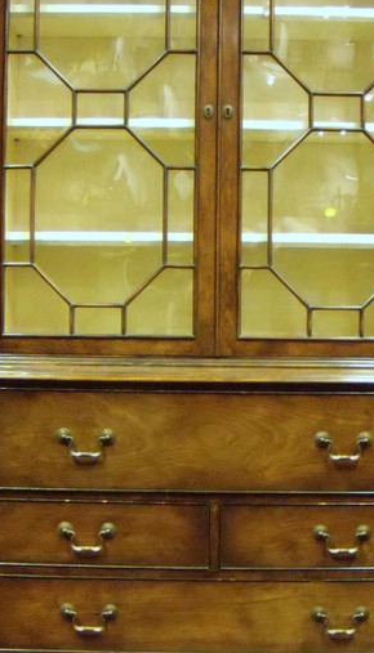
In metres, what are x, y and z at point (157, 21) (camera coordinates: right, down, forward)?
(-0.07, -0.79, 1.68)

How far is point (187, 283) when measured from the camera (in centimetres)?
167

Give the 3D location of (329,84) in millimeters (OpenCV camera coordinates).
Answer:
(372, -633, 1685)

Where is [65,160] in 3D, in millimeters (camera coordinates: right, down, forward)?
(-318, -435, 1717)

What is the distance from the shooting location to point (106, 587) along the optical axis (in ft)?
5.24

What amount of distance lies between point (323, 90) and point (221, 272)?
548 millimetres

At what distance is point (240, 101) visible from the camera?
1.62 m

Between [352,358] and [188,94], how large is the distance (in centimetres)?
79

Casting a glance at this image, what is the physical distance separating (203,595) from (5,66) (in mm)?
1389

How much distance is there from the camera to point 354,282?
170 centimetres

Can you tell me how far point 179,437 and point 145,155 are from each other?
73 centimetres

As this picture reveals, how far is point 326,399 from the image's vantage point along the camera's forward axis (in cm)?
155

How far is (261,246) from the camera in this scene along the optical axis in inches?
65.6

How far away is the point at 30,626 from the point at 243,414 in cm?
73

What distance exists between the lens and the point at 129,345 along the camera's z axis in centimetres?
165

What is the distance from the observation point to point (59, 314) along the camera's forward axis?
1.71 metres

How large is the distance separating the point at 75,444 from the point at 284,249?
28.2 inches

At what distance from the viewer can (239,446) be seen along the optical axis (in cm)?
156
